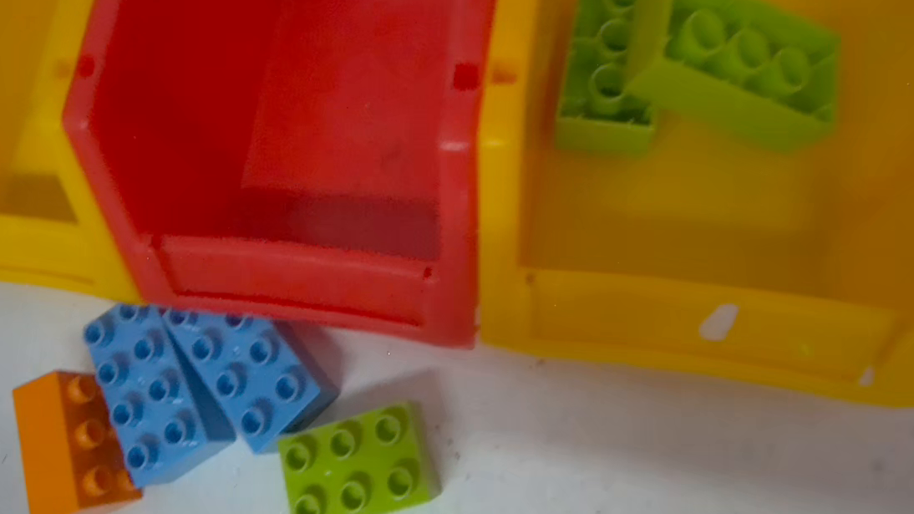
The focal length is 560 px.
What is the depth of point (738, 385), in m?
0.190
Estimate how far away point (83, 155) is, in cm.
17.1
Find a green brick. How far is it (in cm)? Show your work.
Position in the image: (358, 468)
Opposite edges: (286, 489), (425, 449)
Apparent span = sqrt((425 - 286)**2 + (489 - 449)**2) = 145 px
Physical span ~ 5.0 cm
Depth = focal length * physical span / apparent span = 560 * 5.0 / 145 = 19.3 cm
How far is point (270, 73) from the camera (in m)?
0.245
